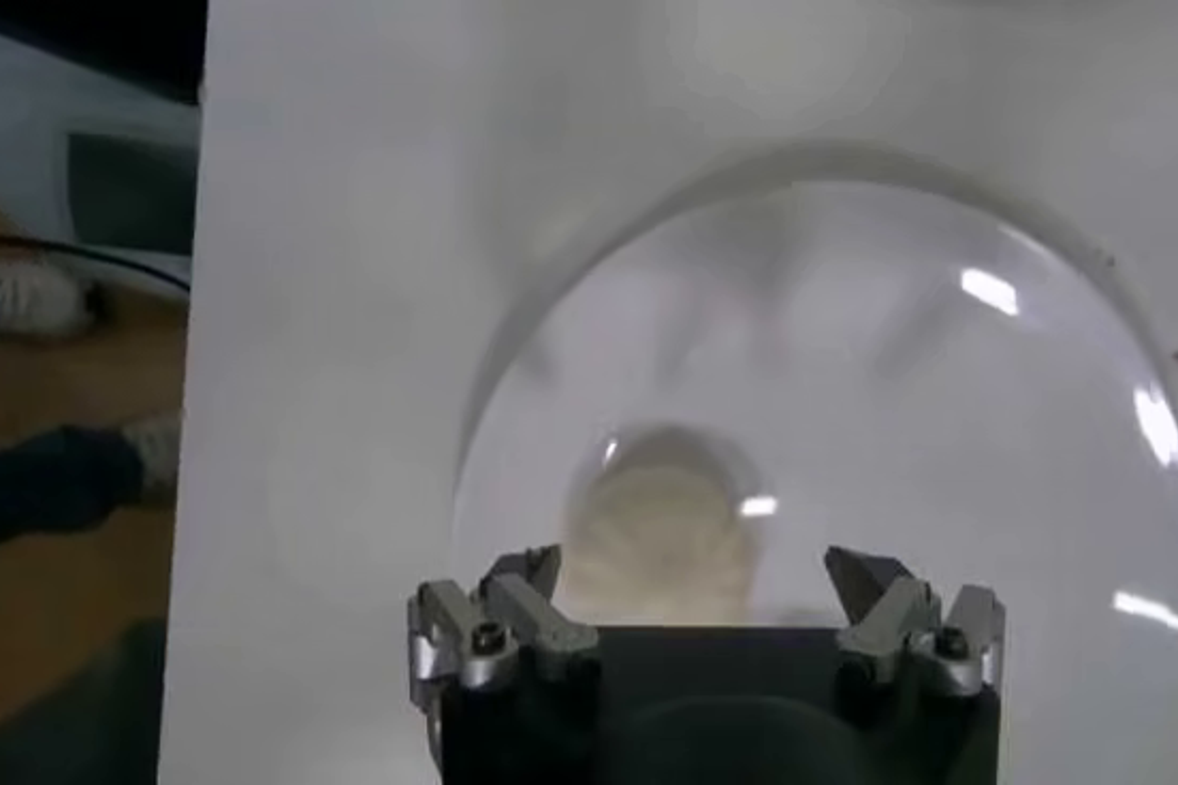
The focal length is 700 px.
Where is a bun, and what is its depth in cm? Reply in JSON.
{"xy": [654, 523], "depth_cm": 30.7}
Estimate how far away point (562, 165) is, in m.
0.301
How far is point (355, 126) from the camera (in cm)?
29.9
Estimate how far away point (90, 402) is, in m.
1.126
